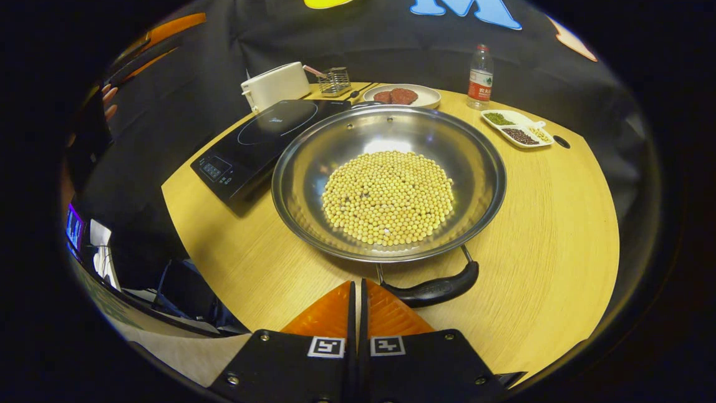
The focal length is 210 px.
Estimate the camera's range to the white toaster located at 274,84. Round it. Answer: 47 cm
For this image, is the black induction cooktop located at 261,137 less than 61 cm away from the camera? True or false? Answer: true
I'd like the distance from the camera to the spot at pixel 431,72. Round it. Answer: 50 cm
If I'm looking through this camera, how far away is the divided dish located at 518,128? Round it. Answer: 32 cm
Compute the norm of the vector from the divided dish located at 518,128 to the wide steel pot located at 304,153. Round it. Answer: 47 cm
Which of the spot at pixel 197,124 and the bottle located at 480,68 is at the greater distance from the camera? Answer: the spot at pixel 197,124
